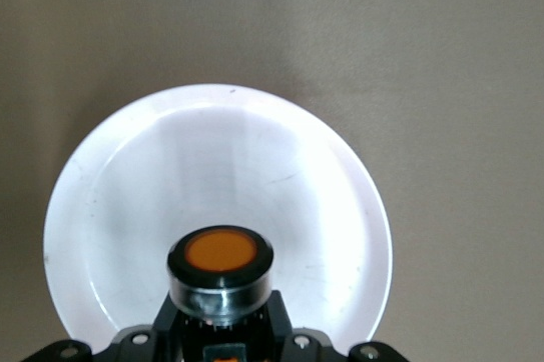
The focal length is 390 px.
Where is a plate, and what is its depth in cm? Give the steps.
Location: (193, 157)
Endpoints: (46, 217), (386, 217)
Apparent span = 386 - 46 = 340 px
True span ~ 18.0 cm
Distance = focal length * true span / apparent span = 390 * 18.0 / 340 = 20.6 cm
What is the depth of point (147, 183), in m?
0.216
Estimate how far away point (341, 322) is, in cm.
22.0
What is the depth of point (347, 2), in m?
0.201
